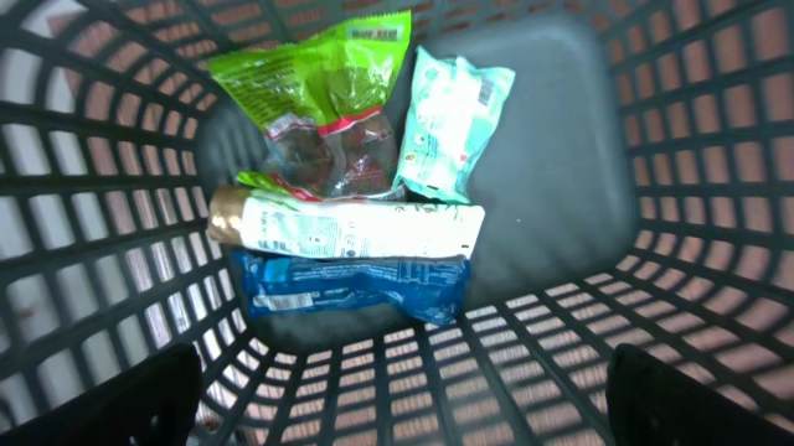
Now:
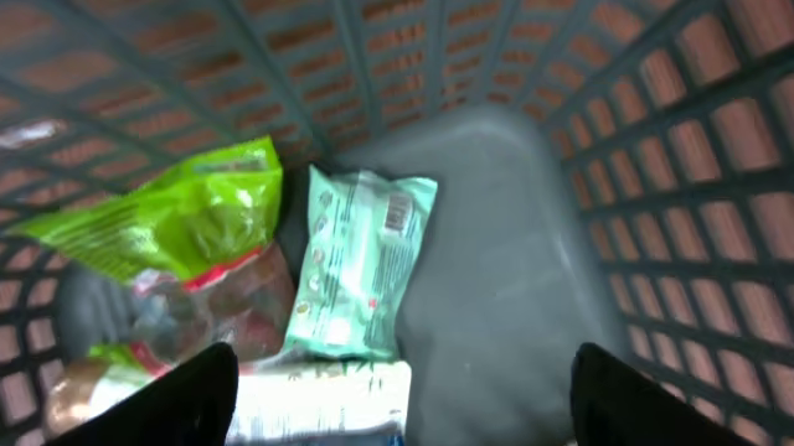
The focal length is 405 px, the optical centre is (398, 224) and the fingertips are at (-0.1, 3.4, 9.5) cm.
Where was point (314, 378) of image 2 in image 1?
[414, 211]
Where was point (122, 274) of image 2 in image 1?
[262, 118]
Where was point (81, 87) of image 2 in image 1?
out of view
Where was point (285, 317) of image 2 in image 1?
[393, 164]
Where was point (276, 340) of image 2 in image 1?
[384, 181]
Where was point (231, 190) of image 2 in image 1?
[366, 55]
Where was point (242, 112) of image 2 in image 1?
out of view
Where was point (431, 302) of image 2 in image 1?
[497, 169]
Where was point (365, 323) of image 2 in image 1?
[457, 173]
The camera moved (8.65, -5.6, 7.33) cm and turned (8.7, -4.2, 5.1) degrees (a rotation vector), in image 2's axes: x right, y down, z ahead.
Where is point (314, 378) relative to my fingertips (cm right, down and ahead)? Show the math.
Match in image 1: (414, 211)
Lens distortion: small
Without the rotation = (414, 211) rotated by (-8.7, 4.2, -5.1) degrees = (446, 270)
Parallax in x = 446 − 314 = 132 px
Pixels from centre = 446 − 398 = 48 px
Depth = (focal length × move right − pixels from centre × move ahead) / parallax = (405 × 8.65 − 48 × 7.33) / 132 = (3503.25 − 351.84) / 132 = 3151.41 / 132 = 23.9 cm
Right of the camera = (x − centre x) × depth / focal length = (314 − 398) × 23.9 / 405 = -5.0 cm
Down from the camera = (y − centre y) × depth / focal length = (378 − 224) × 23.9 / 405 = 9.1 cm
Offset = (right, down, depth) − fingertips = (-5.0, 9.1, 23.9) − (-0.1, 3.4, 9.5) = (-4.9, 5.7, 14.4) cm
Between the fingers? no
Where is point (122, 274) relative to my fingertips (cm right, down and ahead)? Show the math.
Match in image 1: (262, 118)
Lens distortion: small
Without the rotation = (262, 118) rotated by (-8.7, 4.2, -5.1) degrees = (292, 194)
Parallax in x = 292 − 122 = 170 px
Pixels from centre = 292 − 398 = -106 px
Depth = (focal length × move right − pixels from centre × move ahead) / parallax = (405 × 8.65 − (-106) × 7.33) / 170 = (3503.25 − (-776.98)) / 170 = 4280.23 / 170 = 25.2 cm
Right of the camera ≈ -17.4 cm
Down from the camera ≈ 3.2 cm
Offset = (right, down, depth) − fingertips = (-17.4, 3.2, 25.2) − (-0.1, 3.4, 9.5) = (-17.3, -0.2, 15.7) cm
Between the fingers? no
